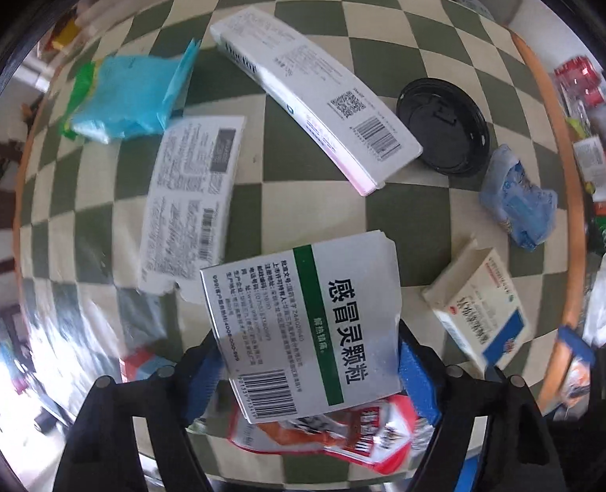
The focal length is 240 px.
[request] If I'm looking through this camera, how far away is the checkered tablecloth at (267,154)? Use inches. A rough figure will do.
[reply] Roughly 6 in.
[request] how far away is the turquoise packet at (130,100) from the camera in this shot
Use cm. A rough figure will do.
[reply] 13 cm.
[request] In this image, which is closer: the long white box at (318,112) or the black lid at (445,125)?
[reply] The long white box is nearer.
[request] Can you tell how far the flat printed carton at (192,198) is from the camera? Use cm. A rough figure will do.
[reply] Its depth is about 15 cm.
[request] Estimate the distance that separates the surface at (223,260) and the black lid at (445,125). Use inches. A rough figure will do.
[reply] About 7 in.
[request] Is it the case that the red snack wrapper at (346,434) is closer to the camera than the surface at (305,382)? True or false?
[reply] false
